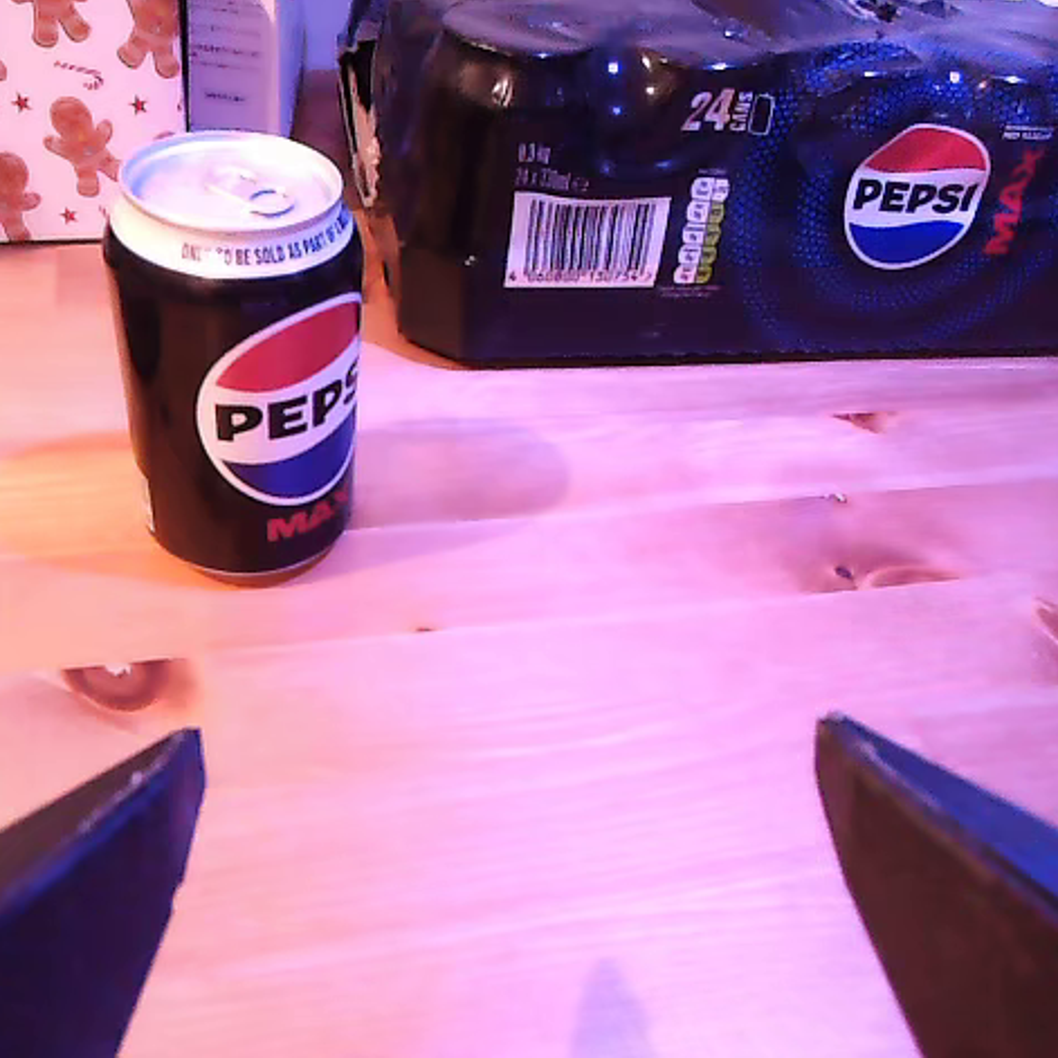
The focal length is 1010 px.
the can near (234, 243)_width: 60mm
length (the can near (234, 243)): 121mm
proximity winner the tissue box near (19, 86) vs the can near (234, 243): The can
